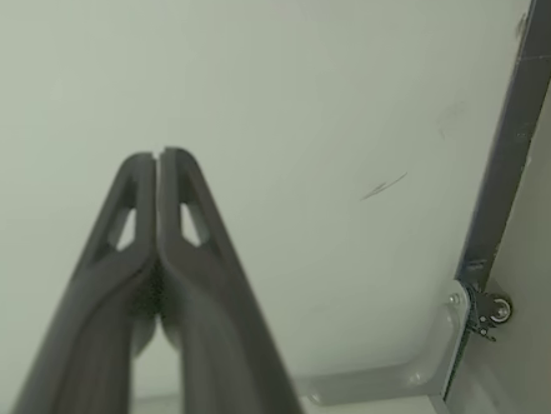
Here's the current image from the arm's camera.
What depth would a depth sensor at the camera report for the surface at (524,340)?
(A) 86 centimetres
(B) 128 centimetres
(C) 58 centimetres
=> (A) 86 centimetres
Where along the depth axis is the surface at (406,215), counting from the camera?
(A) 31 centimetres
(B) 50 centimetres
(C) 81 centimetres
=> (C) 81 centimetres
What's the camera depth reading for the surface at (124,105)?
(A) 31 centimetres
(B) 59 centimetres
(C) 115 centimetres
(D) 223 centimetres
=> (B) 59 centimetres
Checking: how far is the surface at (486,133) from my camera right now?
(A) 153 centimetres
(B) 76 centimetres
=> (B) 76 centimetres
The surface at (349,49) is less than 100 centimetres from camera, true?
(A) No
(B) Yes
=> (B) Yes
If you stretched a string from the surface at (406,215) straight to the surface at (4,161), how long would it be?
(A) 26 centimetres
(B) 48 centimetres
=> (B) 48 centimetres
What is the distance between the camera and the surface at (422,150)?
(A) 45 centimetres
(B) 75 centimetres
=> (B) 75 centimetres
